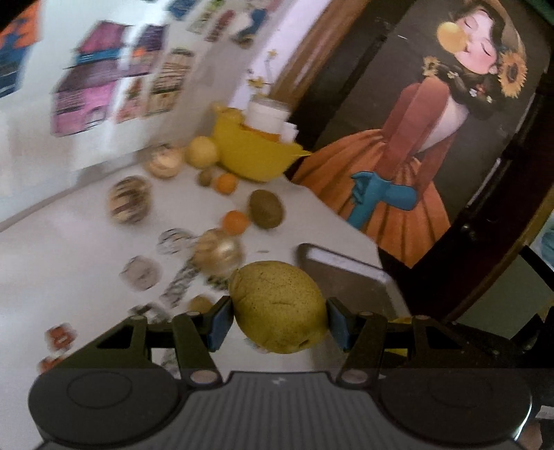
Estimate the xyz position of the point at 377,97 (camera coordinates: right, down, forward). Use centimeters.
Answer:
(31.2, -45.0, 67.7)

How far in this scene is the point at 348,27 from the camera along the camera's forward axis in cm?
43.5

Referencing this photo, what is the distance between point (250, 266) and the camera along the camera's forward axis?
0.485 ft

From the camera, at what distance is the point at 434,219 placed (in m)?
0.828

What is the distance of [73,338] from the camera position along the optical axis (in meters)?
0.124

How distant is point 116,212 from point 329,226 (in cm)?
42.1

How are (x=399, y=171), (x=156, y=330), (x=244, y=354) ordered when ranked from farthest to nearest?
1. (x=399, y=171)
2. (x=244, y=354)
3. (x=156, y=330)

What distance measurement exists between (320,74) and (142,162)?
0.623 meters

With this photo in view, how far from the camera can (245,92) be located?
508 millimetres

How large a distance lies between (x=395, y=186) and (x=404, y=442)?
0.883m

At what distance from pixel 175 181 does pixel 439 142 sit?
81.7 centimetres

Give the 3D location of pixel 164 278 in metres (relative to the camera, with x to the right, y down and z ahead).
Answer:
(-0.105, 0.036, 0.218)

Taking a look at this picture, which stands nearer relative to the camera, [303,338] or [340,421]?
[340,421]

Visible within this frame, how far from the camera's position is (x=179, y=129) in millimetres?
389

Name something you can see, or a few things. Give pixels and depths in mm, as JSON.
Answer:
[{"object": "yellow bowl", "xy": [253, 156], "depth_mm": 438}, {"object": "metal tray", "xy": [350, 277], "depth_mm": 400}, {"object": "table", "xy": [69, 249], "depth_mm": 170}, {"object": "yellow-green speckled pear", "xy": [279, 306], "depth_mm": 126}]

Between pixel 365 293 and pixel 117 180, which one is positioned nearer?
pixel 117 180

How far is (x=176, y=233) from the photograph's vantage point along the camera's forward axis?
27.2 cm

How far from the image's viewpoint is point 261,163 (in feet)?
1.482
